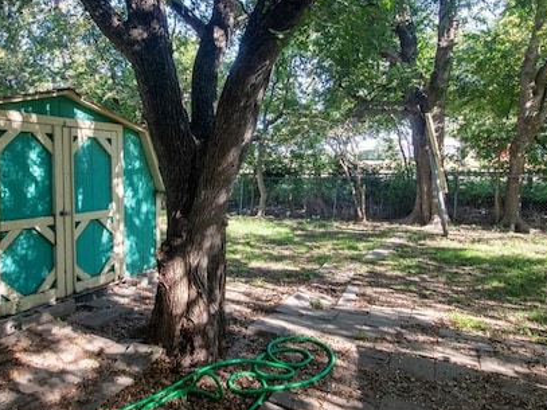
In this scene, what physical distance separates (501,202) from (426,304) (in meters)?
8.12

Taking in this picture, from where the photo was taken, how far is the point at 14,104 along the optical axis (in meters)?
4.02

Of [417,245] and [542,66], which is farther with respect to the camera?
[542,66]

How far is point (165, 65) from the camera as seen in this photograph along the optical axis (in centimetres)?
348

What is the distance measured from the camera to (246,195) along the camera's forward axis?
15.5 m

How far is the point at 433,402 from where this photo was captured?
121 inches

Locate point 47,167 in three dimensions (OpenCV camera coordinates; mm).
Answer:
(-2412, -401, 4424)

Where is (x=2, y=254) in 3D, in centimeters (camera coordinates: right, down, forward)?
(-262, 48, 403)

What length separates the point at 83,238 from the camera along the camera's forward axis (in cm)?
489

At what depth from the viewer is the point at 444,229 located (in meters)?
9.73

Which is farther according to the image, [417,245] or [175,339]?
[417,245]

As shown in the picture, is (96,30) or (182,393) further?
(96,30)

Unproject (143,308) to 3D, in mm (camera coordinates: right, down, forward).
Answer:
(-1429, 1119, 4703)

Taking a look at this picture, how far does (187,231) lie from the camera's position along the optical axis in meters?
3.35

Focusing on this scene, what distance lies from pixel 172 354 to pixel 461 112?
13.8 meters

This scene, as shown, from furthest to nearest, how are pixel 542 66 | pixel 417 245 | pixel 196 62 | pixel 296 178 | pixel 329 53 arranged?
1. pixel 296 178
2. pixel 542 66
3. pixel 417 245
4. pixel 329 53
5. pixel 196 62

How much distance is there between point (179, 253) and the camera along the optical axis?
11.0ft

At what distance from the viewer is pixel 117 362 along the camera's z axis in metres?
3.40

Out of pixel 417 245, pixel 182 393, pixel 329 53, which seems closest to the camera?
pixel 182 393

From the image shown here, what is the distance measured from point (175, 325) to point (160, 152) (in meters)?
1.39

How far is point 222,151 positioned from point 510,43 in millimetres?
11651

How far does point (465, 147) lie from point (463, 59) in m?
2.94

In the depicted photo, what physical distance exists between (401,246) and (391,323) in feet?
14.4
